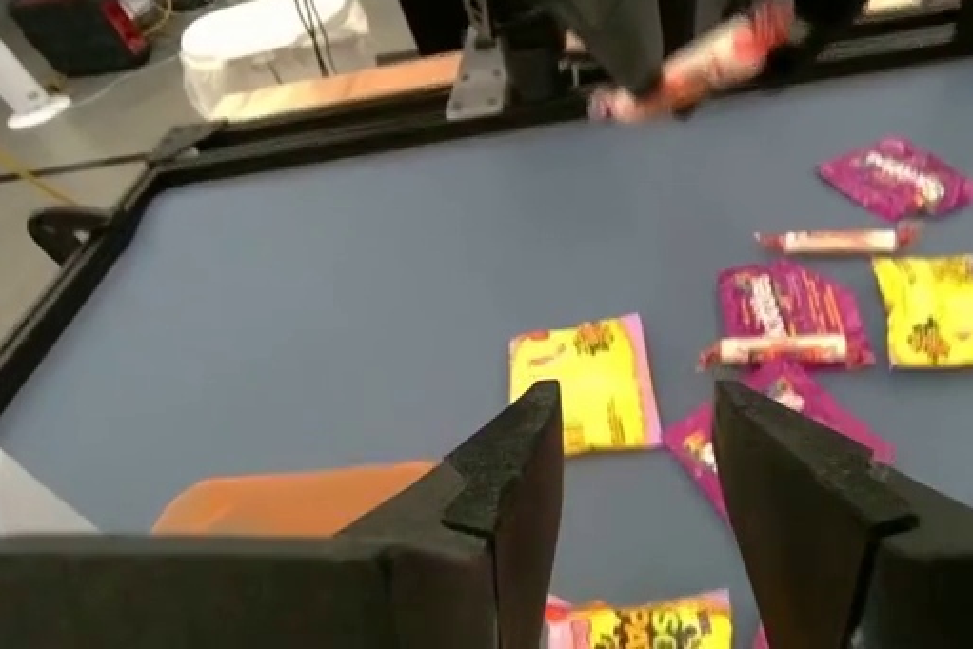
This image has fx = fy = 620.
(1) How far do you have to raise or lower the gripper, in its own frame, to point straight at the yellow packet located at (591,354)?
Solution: down by 8.1 centimeters
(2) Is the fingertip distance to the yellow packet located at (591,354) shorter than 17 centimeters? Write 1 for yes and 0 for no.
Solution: 0
